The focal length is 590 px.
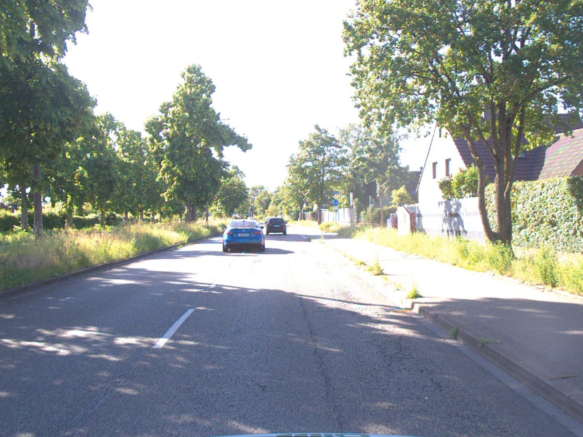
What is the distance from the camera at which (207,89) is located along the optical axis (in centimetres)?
5495

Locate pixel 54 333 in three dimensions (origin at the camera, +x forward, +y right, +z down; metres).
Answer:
(7.94, -3.20, 1.48)

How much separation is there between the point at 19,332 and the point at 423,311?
19.9 feet

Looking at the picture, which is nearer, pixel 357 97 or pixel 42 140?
pixel 42 140

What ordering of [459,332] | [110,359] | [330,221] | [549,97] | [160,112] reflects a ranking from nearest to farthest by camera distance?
[110,359] → [459,332] → [549,97] → [160,112] → [330,221]

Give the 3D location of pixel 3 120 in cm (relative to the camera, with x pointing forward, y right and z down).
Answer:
(1308, -641, -208)

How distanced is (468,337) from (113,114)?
73.7 meters

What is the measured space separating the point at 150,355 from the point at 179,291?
5.71m

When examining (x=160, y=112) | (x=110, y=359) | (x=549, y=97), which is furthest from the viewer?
(x=160, y=112)

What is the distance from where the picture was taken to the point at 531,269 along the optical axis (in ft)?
38.0

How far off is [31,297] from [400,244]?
1488cm

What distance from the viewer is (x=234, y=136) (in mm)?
50702

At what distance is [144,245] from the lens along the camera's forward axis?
935 inches

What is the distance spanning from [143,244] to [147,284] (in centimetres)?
1067

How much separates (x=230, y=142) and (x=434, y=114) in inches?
1313

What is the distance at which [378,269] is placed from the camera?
1467 cm

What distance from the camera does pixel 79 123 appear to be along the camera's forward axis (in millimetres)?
13937

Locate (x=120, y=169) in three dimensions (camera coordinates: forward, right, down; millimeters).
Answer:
(76654, -22228, -6153)

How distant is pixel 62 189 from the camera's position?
53.3 metres

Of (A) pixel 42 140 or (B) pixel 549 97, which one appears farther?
(B) pixel 549 97

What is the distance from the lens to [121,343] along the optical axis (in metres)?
7.27

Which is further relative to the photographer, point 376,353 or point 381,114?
point 381,114

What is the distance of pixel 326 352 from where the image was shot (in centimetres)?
676
